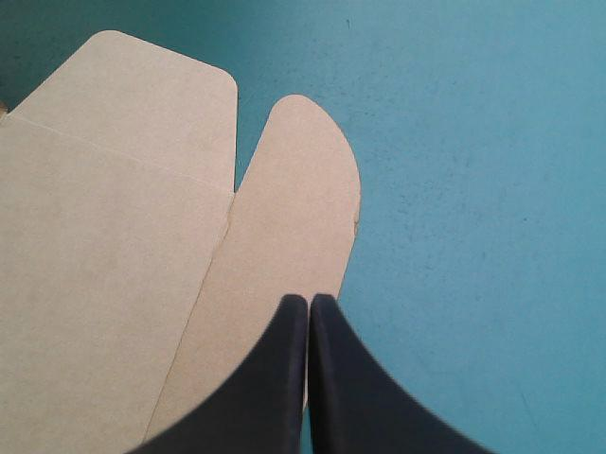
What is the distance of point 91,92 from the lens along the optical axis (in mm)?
389

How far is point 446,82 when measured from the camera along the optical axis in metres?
0.39

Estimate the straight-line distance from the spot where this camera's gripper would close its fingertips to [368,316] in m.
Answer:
0.23

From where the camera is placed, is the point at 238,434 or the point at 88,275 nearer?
the point at 238,434

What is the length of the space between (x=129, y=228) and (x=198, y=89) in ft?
0.42

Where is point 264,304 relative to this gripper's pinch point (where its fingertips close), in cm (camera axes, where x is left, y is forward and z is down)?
(2.9, 22.4, 4.1)

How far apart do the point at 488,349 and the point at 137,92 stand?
1.108 ft

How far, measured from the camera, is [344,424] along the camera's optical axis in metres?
0.07

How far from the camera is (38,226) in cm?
35.2

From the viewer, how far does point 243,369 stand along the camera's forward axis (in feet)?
0.27

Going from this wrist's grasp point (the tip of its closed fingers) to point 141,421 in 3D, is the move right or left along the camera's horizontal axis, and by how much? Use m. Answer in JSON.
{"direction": "left", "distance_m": 0.110}

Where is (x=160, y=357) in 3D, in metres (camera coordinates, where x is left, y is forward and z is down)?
(0.100, 0.332, 0.107)

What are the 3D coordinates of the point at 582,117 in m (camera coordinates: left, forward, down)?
(-0.227, 0.383, -0.071)

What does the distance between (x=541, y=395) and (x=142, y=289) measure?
29.2cm

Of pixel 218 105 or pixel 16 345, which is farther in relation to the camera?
pixel 218 105

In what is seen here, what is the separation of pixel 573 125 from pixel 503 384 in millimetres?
212

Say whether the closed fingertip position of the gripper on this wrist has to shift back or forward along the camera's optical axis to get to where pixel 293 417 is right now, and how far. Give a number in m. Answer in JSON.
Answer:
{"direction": "back", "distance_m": 0.054}

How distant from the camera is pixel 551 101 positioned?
15.23 inches

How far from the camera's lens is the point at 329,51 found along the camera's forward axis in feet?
1.32

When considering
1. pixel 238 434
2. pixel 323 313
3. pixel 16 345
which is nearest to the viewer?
pixel 238 434

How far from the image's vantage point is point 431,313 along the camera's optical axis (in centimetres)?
34.4

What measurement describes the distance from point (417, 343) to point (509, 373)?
0.218 feet

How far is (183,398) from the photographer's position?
327mm

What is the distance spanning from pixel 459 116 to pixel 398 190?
82mm

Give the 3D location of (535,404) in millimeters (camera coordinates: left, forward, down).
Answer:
(-162, 327, 138)

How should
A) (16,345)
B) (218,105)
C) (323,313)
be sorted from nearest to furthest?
(323,313), (16,345), (218,105)
